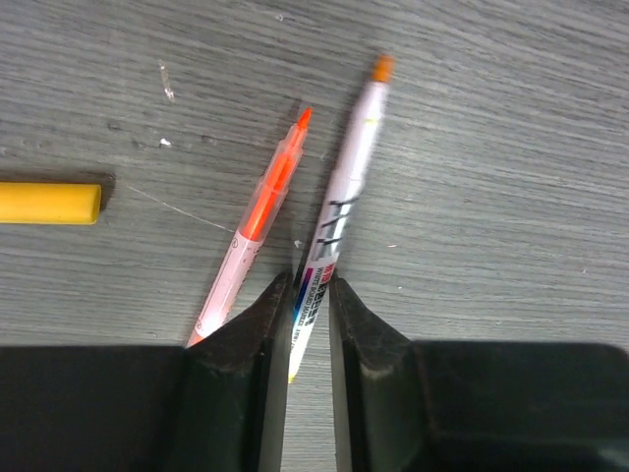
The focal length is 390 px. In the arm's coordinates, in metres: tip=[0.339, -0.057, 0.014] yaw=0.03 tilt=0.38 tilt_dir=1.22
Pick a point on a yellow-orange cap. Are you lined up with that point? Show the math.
Yellow-orange cap: at (380, 74)
Spot straight below the gripper: (309, 281)
Gap right in the image ≈ 0.020 m
Gap up in the image ≈ 0.075 m
Image right, in the arm's axes = (cos(yaw), sin(yaw)) = (cos(0.03), sin(0.03)) = (1.000, 0.030)
Image up, in the arm's axes = (-sin(yaw), cos(yaw)) = (-0.030, 1.000)
Move = gap right * image right + gap up * image up = 0.020 * (1.000, 0.030) + 0.075 * (-0.030, 1.000) = (0.018, 0.076) m
New position = tip + move = (0.339, -0.057) + (0.018, 0.076) = (0.357, 0.019) m
Length of the move = sqrt(0.018^2 + 0.076^2) = 0.078 m
Lined up (within 0.02 m)? 0.078 >= 0.02, so no
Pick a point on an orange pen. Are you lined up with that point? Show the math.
Orange pen: at (271, 189)
Spot straight below the gripper: (309, 281)
Gap right in the image ≈ -0.014 m
Gap up in the image ≈ 0.043 m
Image right, in the arm's axes = (cos(yaw), sin(yaw)) = (cos(0.03), sin(0.03)) = (1.000, 0.030)
Image up, in the arm's axes = (-sin(yaw), cos(yaw)) = (-0.030, 1.000)
Move = gap right * image right + gap up * image up = -0.014 * (1.000, 0.030) + 0.043 * (-0.030, 1.000) = (-0.015, 0.043) m
New position = tip + move = (0.339, -0.057) + (-0.015, 0.043) = (0.324, -0.014) m
Length of the move = sqrt((-0.015)^2 + 0.043^2) = 0.046 m
Lined up (within 0.02 m)? 0.046 >= 0.02, so no
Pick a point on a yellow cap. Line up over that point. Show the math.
Yellow cap: at (29, 204)
Spot straight below the gripper: (309, 281)
Gap right in the image ≈ -0.083 m
Gap up in the image ≈ 0.043 m
Image right, in the arm's axes = (cos(yaw), sin(yaw)) = (cos(0.03), sin(0.03)) = (1.000, 0.030)
Image up, in the arm's axes = (-sin(yaw), cos(yaw)) = (-0.030, 1.000)
Move = gap right * image right + gap up * image up = -0.083 * (1.000, 0.030) + 0.043 * (-0.030, 1.000) = (-0.084, 0.041) m
New position = tip + move = (0.339, -0.057) + (-0.084, 0.041) = (0.255, -0.016) m
Length of the move = sqrt((-0.084)^2 + 0.041^2) = 0.093 m
Lined up before moving (within 0.02 m)? 0.093 >= 0.02, so no
